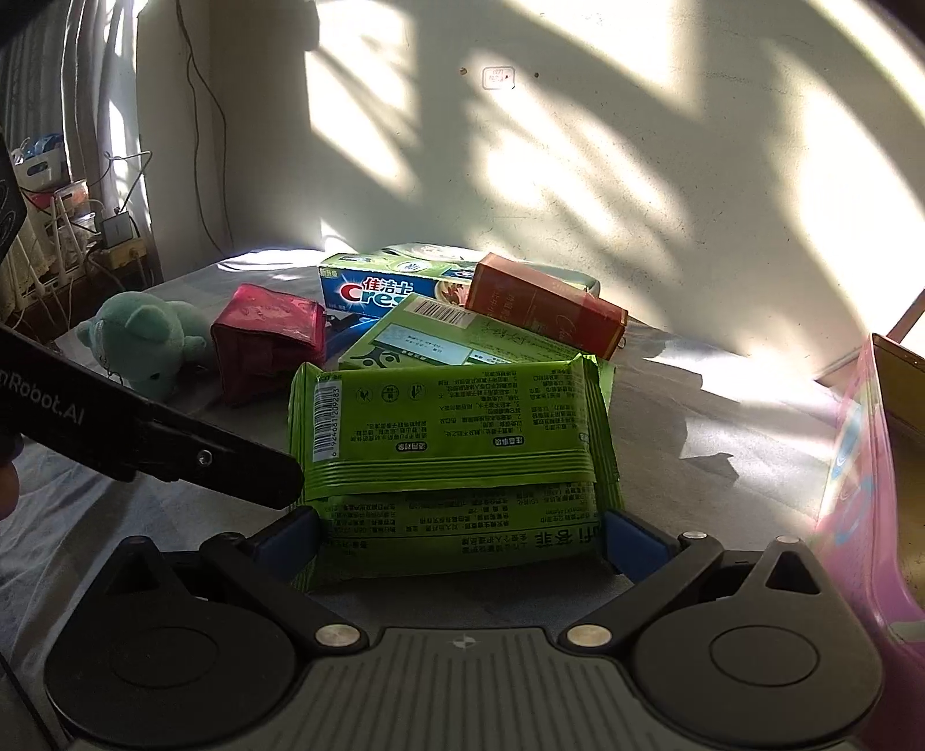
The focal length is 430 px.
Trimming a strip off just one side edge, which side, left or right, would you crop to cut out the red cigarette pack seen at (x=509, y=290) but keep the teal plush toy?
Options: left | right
right
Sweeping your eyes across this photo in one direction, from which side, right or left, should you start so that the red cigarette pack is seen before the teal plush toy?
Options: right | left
right
